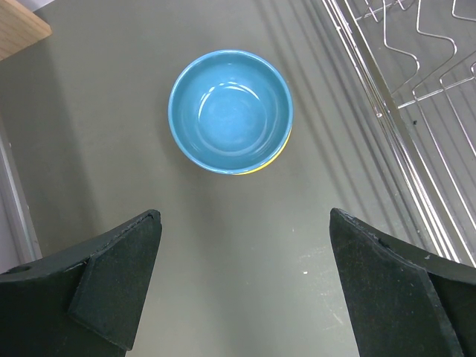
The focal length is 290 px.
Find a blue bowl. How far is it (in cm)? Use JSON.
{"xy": [231, 111], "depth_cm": 31.1}
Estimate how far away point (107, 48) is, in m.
0.392
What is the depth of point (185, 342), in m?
0.347
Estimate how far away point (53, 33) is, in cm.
40.8
